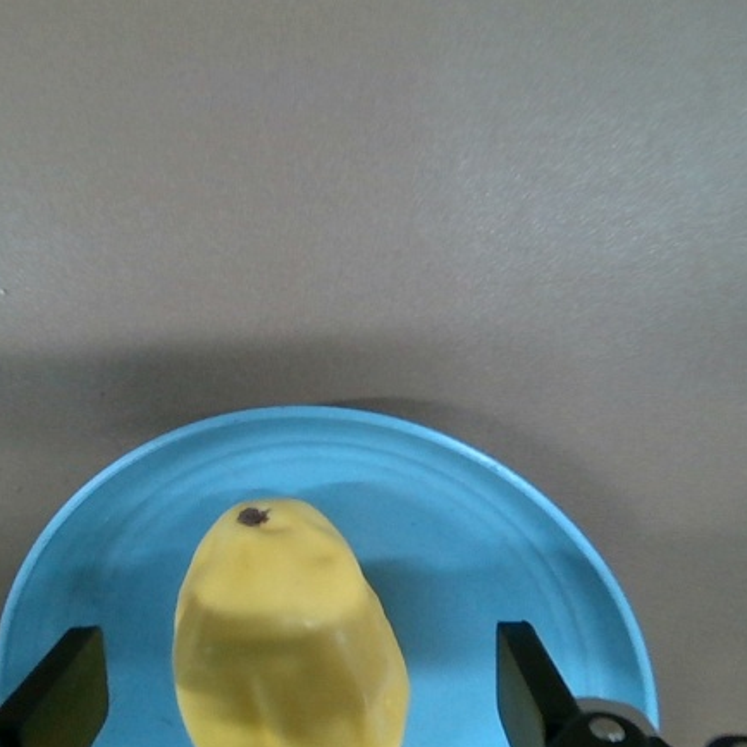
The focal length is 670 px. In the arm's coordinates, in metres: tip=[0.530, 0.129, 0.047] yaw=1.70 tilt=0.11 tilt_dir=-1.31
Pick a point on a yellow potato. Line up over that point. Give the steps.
Yellow potato: pixel (291, 666)
Where the gripper would land: (303, 644)
Error right in the image ≈ -0.001 m
Error up in the image ≈ -0.003 m
Image right, in the arm's axes = (cos(yaw), sin(yaw)) = (cos(1.70), sin(1.70)) = (-0.129, 0.992)
Image up, in the arm's axes = (-sin(yaw), cos(yaw)) = (-0.992, -0.129)
Move = error right × image right + error up × image up = -0.001 × (-0.129, 0.992) + (-0.003) × (-0.992, -0.129) = (0.003, -0.001) m
New position = tip + move = (0.530, 0.129) + (0.003, -0.001) = (0.533, 0.128) m
Length of the move = √(0.003² + (-0.001)²) = 0.003 m
Lined up before moving (within 0.02 m)? 0.003 < 0.02, so yes
